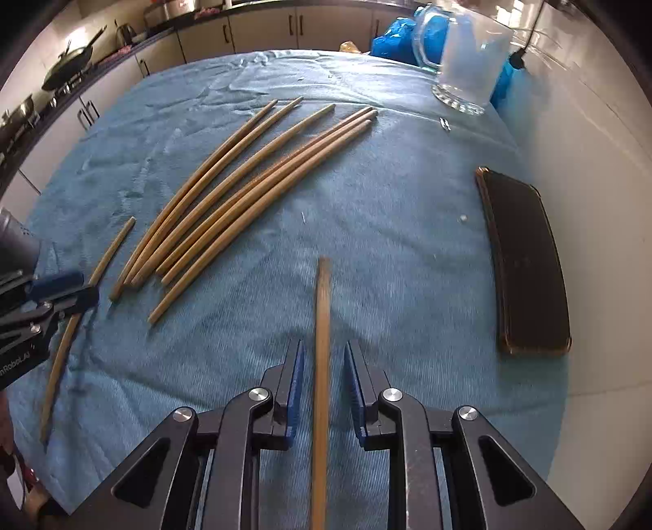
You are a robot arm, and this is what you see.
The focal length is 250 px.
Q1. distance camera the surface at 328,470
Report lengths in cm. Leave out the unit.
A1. 10.4

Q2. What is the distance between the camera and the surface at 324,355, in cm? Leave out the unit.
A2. 12.8

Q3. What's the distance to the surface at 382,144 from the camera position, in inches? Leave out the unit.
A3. 7.4

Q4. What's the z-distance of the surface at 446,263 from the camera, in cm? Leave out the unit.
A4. 14.9

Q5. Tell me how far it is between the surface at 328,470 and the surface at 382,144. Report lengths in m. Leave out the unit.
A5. 0.238

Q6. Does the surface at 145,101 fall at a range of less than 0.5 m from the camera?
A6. Yes

